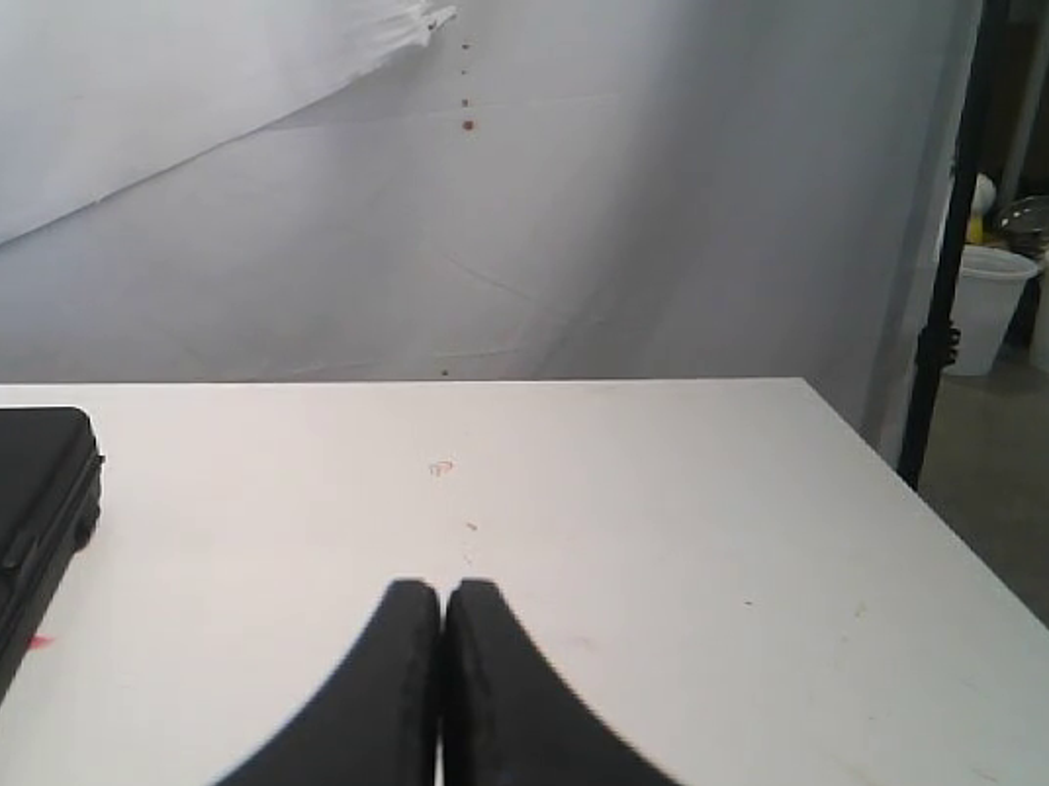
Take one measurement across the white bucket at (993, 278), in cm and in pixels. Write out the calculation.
Physical size ≈ 36.0 cm
Edge pixels: (979, 373), (1002, 250)
Size in pixels = √((1002 - 979)² + (373 - 250)²) = 125 px
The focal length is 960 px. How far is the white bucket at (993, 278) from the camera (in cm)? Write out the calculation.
Distance = focal length · physical size / size in pixels = 960 · 36.0 / 125 = 276.5 cm
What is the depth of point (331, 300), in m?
0.974
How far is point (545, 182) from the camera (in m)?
0.940
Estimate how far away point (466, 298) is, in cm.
98.3
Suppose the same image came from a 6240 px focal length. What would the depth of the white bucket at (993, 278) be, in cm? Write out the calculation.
Distance = focal length · physical size / size in pixels = 6240 · 36.0 / 125 = 1797.1 cm
